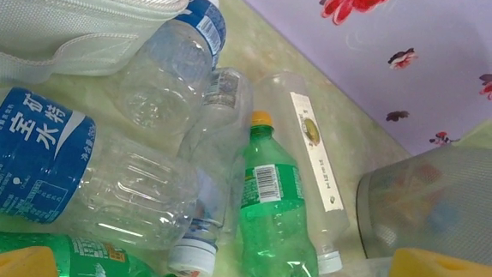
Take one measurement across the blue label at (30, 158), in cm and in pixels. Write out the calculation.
Actual size ≈ 5.9 cm
Edges: (5, 213), (56, 103)
Size in pixels = √((56 - 5)² + (213 - 103)²) = 121 px
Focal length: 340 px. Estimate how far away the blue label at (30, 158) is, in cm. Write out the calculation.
Distance from the camera = focal length · actual size / size in pixels = 340 · 5.9 / 121 = 16.6 cm
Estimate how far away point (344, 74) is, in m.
0.598
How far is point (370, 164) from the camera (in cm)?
55.2
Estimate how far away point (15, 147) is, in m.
0.151
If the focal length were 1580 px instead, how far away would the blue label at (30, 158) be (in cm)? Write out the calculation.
Distance from the camera = focal length · actual size / size in pixels = 1580 · 5.9 / 121 = 77.0 cm
